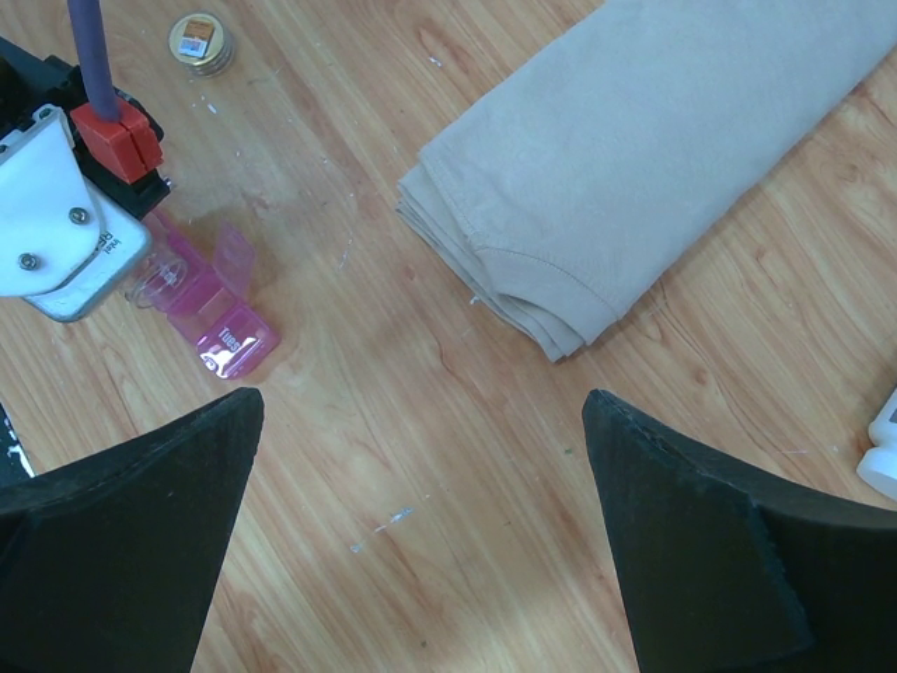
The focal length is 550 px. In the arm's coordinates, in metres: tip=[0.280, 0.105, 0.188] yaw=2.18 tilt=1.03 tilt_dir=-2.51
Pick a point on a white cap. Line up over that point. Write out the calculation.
White cap: pixel (876, 470)
Where the gripper would land: (445, 416)
Error right in the image ≈ 0.228 m
Error up in the image ≈ -0.028 m
Image right, in the arm's axes = (cos(yaw), sin(yaw)) = (cos(2.18), sin(2.18)) = (-0.572, 0.820)
Image up, in the arm's axes = (-sin(yaw), cos(yaw)) = (-0.820, -0.572)
Move = error right · image right + error up · image up = 0.228 · (-0.572, 0.820) + (-0.028) · (-0.820, -0.572) = (-0.107, 0.203) m
Target = tip + move = (0.280, 0.105) + (-0.107, 0.203) = (0.173, 0.308) m
Length of the move = √((-0.107)² + 0.203²) = 0.229 m
Already lined up (within 0.02 m)? 0.229 ≥ 0.02, so no
